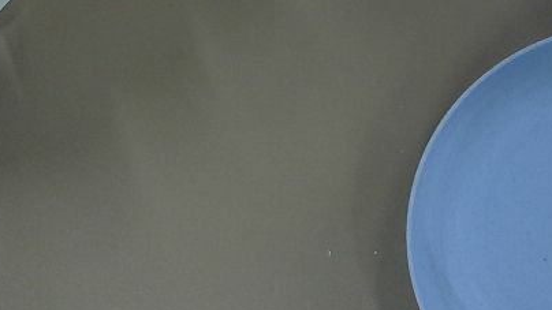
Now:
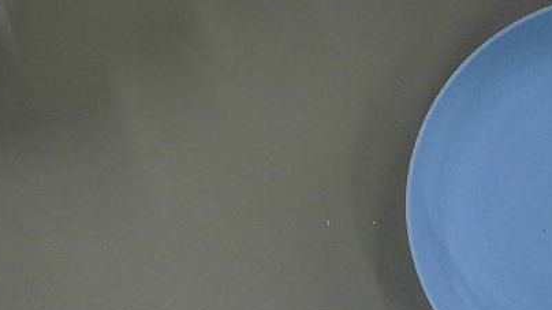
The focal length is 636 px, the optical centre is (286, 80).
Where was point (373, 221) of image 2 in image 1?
[374, 252]
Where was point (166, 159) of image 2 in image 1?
[166, 190]
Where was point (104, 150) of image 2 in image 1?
[105, 182]
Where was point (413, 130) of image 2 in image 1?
[413, 160]
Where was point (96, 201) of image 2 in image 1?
[97, 232]
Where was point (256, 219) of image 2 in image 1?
[257, 249]
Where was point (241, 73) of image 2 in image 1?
[241, 103]
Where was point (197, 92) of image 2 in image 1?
[197, 123]
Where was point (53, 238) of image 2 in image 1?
[56, 269]
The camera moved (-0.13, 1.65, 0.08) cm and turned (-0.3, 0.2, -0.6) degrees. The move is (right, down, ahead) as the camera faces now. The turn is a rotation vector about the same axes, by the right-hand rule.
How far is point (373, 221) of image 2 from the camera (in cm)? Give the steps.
Match in image 1: (374, 252)
Lens distortion: small
With the camera's turn undone = (374, 252) rotated by (0.3, -0.2, 0.6) degrees = (370, 249)
Parallax in y = 249 − 221 = 28 px
Pixels from centre = 249 − 80 = 169 px
Depth = (focal length × move down − pixels from centre × move ahead) / parallax = (636 × 1.65 − 169 × 0.08) / 28 = (1049.4 − 13.52) / 28 = 1035.88 / 28 = 37.0 cm
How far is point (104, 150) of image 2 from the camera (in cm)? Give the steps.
Match in image 1: (105, 182)
Lens distortion: small
With the camera's turn undone = (105, 182) rotated by (0.3, -0.2, 0.6) degrees = (102, 177)
Parallax in y = 177 − 150 = 27 px
Pixels from centre = 177 − 80 = 97 px
Depth = (focal length × move down − pixels from centre × move ahead) / parallax = (636 × 1.65 − 97 × 0.08) / 27 = (1049.4 − 7.76) / 27 = 1041.64 / 27 = 38.6 cm
